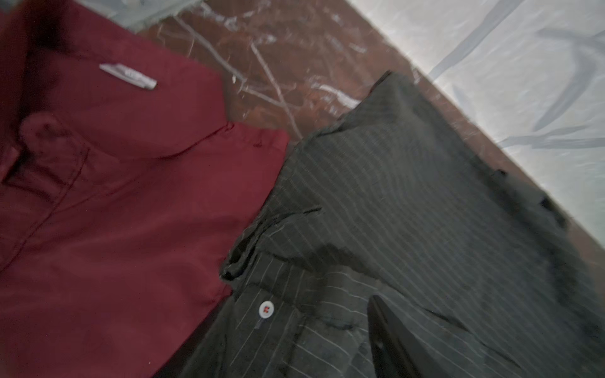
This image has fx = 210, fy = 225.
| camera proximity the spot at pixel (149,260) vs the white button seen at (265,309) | the spot at pixel (149,260) |
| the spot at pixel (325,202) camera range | 22.2 cm |
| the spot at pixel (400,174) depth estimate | 26.6 cm |
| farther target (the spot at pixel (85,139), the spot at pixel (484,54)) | the spot at pixel (484,54) |
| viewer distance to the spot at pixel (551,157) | 42.0 cm |
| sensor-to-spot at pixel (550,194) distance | 46.2 cm |
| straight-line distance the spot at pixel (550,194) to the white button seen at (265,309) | 64.6 cm |
